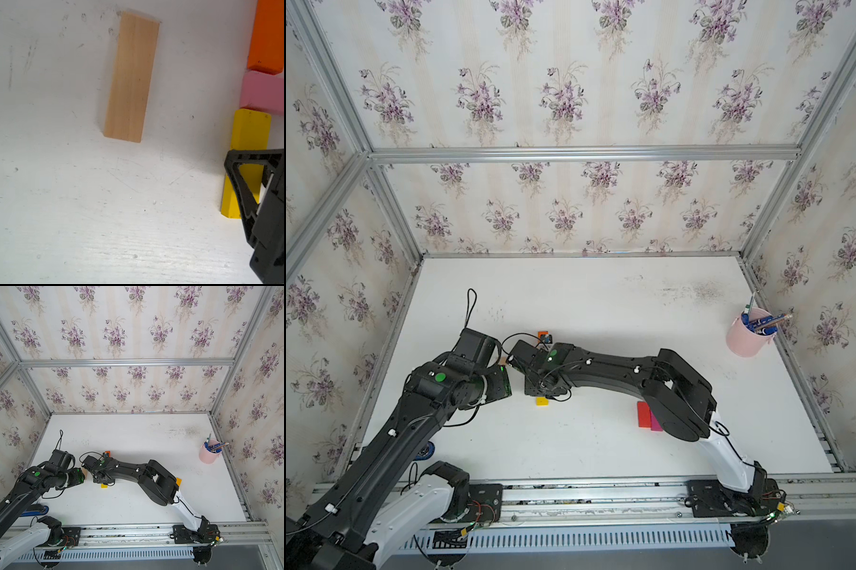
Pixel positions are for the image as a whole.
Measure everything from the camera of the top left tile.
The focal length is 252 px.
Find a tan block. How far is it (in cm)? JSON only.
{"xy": [131, 76], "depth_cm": 19.3}
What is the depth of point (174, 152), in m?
0.215
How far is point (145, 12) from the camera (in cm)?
20.0
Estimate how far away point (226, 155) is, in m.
0.226
